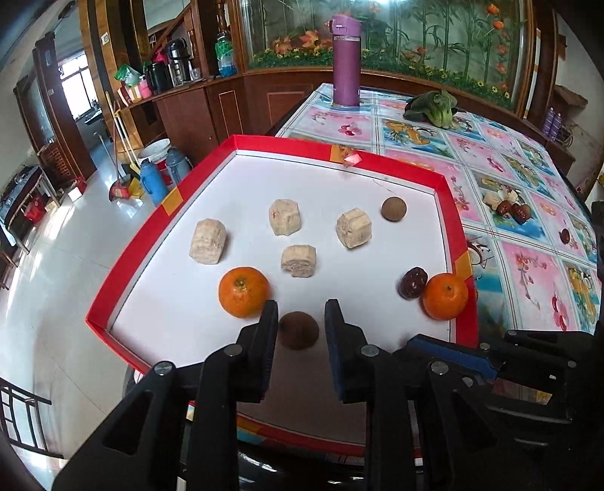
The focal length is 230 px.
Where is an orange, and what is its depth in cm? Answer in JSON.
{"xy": [244, 291], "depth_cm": 13.0}
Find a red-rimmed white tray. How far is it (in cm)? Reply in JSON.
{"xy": [125, 264], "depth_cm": 14.7}
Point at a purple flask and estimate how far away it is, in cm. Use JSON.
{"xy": [345, 60], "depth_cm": 36.0}
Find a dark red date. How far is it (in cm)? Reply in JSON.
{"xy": [412, 282], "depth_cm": 14.4}
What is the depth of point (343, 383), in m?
0.066
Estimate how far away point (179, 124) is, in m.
1.213
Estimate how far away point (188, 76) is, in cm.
111.3
